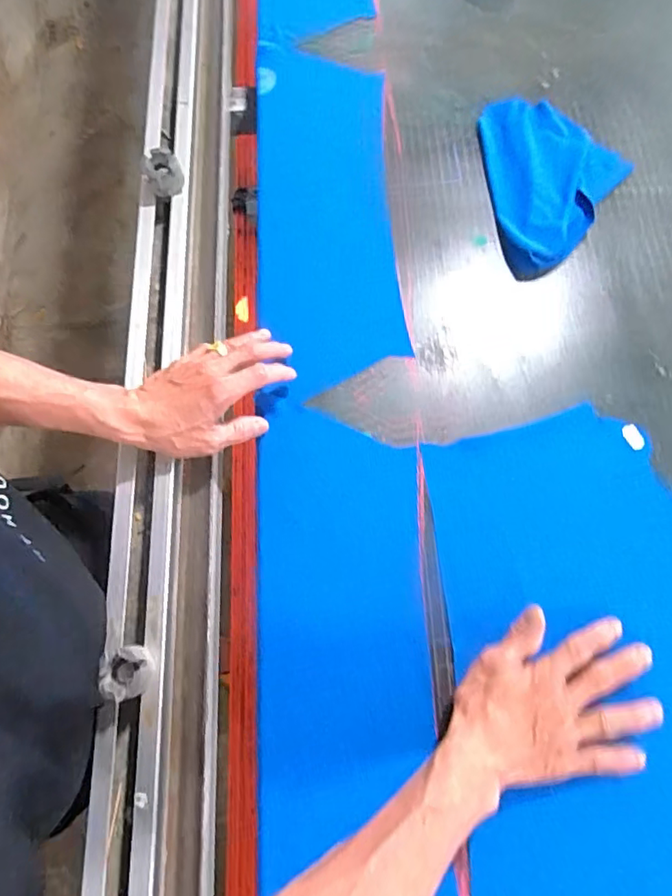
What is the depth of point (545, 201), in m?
0.554
